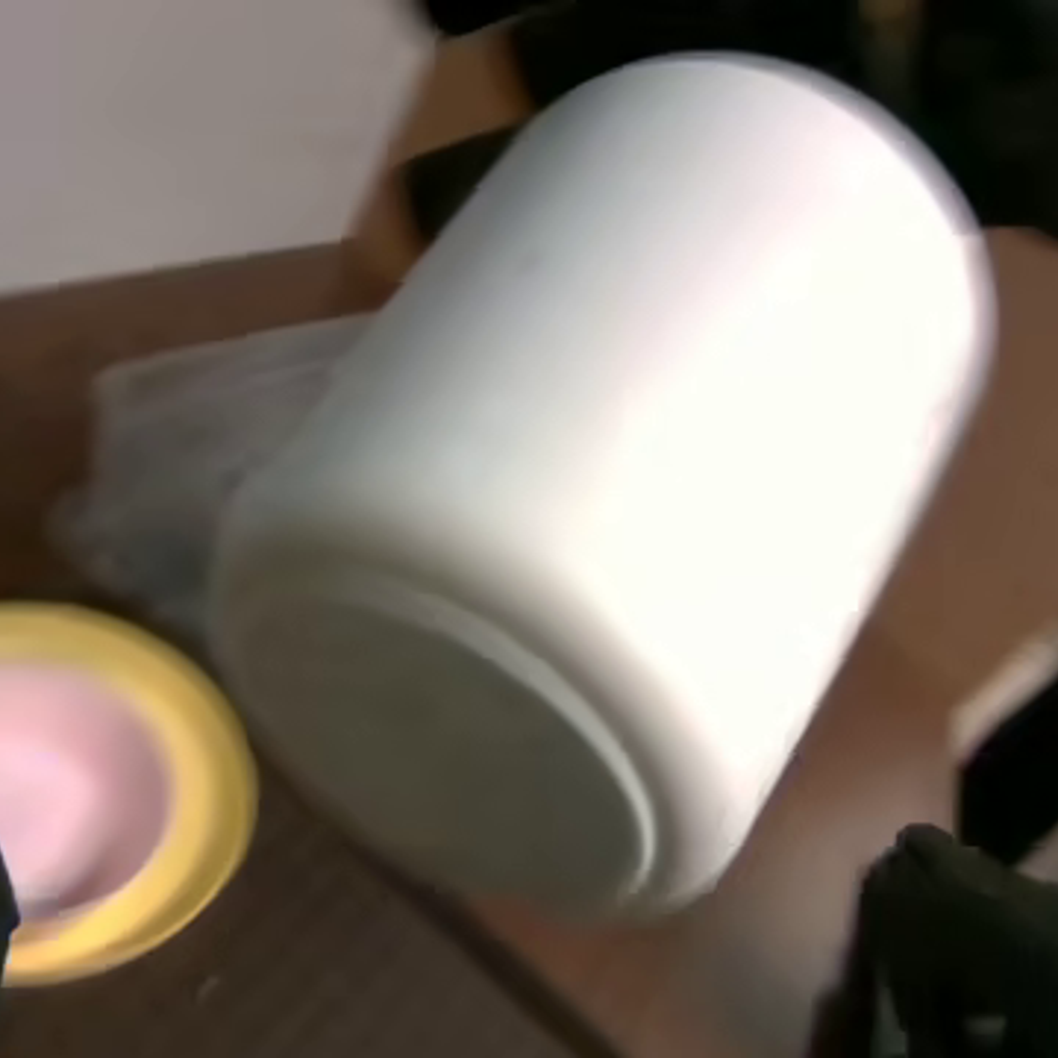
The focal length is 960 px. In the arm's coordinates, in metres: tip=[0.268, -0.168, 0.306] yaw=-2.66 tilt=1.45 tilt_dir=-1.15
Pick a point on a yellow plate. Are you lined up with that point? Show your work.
Yellow plate: at (163, 880)
Going straight down, the gripper lands at: (433, 868)
Error right in the picture ≈ 0.005 m (measured parallel to the ground, though from here the point appears left of the landing spot)
Error up in the picture ≈ 0.198 m
Picture right, in the arm's axes = (cos(yaw), sin(yaw)) = (cos(-2.66), sin(-2.66)) = (-0.886, -0.463)
Picture up, in the arm's axes = (-sin(yaw), cos(yaw)) = (0.463, -0.886)
Move = error right × picture right + error up × picture up = 0.005 × (-0.886, -0.463) + 0.198 × (0.463, -0.886) = (0.087, -0.178) m
Target = tip + move = (0.268, -0.168) + (0.087, -0.178) = (0.355, -0.346) m
Distance to move = √(0.087² + (-0.178)²) = 0.198 m
Lined up (within 0.02 m)? 0.198 ≥ 0.02, so no
